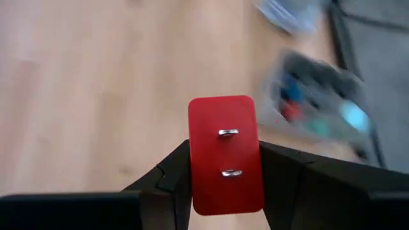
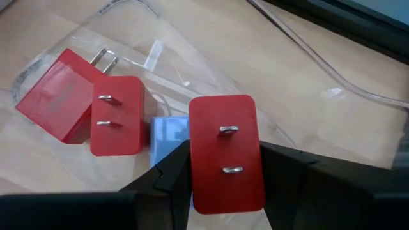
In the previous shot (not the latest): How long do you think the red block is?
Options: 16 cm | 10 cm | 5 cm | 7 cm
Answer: 5 cm
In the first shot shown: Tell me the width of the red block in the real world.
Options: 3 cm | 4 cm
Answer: 3 cm
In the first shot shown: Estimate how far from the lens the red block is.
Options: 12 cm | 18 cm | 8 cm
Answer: 8 cm
